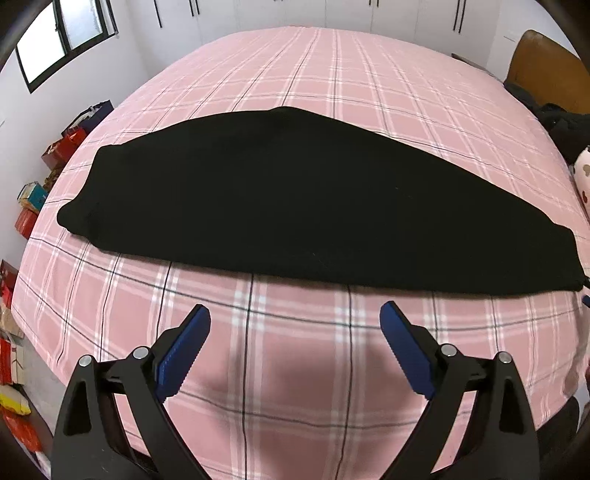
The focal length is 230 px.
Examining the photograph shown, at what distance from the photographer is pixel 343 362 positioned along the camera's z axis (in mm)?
148

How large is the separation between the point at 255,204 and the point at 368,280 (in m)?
0.12

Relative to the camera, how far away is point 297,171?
228mm

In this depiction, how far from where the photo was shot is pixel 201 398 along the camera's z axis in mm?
134

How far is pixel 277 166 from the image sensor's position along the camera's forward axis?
0.760 feet

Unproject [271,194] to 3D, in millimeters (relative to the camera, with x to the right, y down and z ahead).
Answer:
(-22, -45, 215)

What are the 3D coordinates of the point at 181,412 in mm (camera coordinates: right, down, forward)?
(-92, 140, 126)

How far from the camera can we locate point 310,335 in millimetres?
160

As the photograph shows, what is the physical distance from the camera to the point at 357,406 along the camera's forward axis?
13.2 centimetres

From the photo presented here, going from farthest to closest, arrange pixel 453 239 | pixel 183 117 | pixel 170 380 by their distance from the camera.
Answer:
pixel 183 117
pixel 453 239
pixel 170 380

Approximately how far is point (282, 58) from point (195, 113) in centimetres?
32.1

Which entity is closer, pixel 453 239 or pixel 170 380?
pixel 170 380

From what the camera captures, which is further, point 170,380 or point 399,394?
point 399,394

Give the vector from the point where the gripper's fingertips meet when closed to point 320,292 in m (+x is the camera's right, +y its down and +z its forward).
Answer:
(0.021, 0.006, 0.044)

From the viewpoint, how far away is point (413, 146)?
0.849ft

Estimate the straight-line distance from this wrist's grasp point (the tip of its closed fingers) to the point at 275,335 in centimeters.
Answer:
4.9

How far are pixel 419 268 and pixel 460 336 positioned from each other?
3.06 inches

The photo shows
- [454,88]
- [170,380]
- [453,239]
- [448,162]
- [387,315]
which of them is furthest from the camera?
[454,88]

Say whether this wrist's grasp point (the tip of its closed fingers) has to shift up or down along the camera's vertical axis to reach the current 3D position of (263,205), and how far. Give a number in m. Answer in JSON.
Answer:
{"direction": "up", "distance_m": 0.067}

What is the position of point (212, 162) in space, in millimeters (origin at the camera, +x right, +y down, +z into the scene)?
(-95, -90, 237)

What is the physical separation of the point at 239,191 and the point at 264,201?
30mm

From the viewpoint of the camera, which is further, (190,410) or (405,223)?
(405,223)

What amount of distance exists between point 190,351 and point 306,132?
0.26 meters

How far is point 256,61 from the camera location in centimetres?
44.9

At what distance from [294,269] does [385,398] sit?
13.0 cm

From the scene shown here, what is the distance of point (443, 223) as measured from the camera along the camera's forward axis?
0.649ft

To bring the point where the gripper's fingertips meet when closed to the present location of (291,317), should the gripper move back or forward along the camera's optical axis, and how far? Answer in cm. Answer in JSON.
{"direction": "forward", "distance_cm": 3.6}
